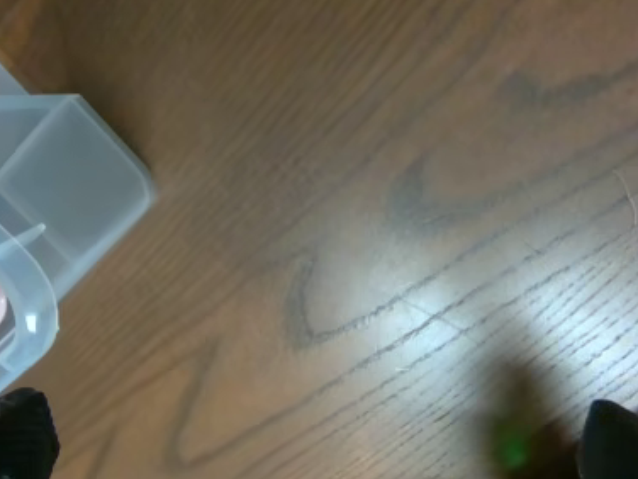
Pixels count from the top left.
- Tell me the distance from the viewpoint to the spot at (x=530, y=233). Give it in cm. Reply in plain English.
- Measured from the camera, the spot at (x=530, y=233) is 27.4cm away.
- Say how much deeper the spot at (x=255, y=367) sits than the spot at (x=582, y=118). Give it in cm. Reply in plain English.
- The depth gap between the spot at (x=582, y=118) and the farther spot at (x=255, y=367) is 7.6cm.
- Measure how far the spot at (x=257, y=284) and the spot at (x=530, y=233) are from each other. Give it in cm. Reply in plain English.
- Going straight from the spot at (x=257, y=284) to the spot at (x=530, y=233) covers 14.5cm.
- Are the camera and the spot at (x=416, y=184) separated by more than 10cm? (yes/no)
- Yes.
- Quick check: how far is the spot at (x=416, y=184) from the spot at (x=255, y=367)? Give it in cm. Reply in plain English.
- From the spot at (x=416, y=184) to the spot at (x=255, y=367) it is 14.5cm.
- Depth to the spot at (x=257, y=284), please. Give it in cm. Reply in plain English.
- The camera's distance to the spot at (x=257, y=284) comes out to 30.7cm.
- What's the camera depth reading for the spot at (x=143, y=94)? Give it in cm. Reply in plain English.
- The range from the camera to the spot at (x=143, y=94) is 27.6cm.
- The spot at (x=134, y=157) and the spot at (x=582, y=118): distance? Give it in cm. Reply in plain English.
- The actual distance between the spot at (x=134, y=157) and the spot at (x=582, y=118) is close to 22.0cm.
